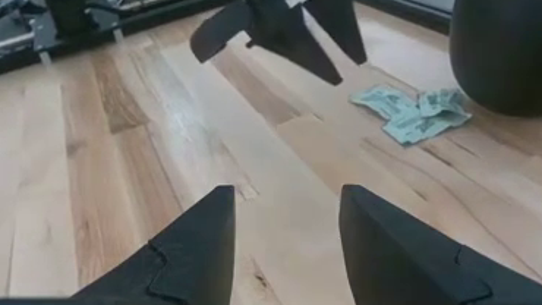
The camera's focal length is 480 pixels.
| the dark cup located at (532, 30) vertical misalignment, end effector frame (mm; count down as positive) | -4 |
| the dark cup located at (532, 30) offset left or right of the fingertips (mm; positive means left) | -175 |
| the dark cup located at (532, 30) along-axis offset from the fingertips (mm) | 210 |
